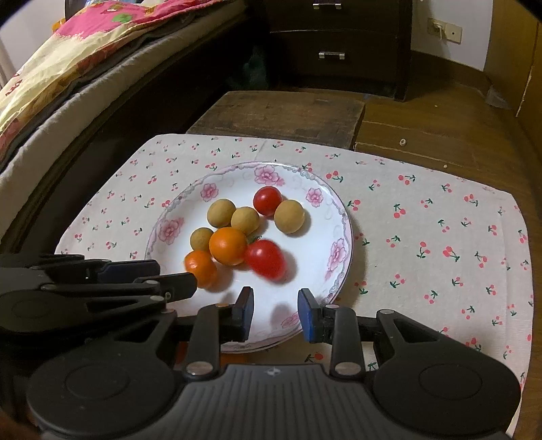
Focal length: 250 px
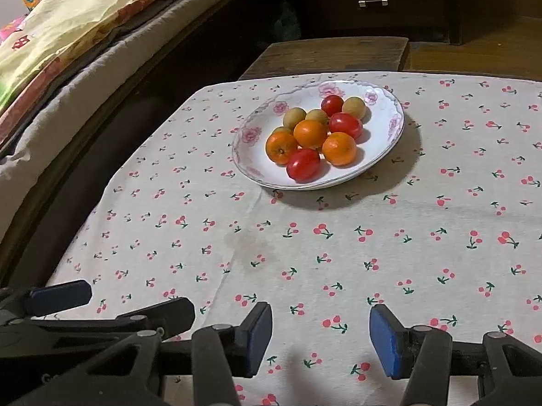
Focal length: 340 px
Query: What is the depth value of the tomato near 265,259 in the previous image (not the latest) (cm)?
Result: In camera coordinates, the tomato near 265,259 in the previous image (not the latest) has a depth of 19.6cm.
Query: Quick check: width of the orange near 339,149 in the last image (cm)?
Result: From the image, the width of the orange near 339,149 in the last image is estimated at 3.4cm.
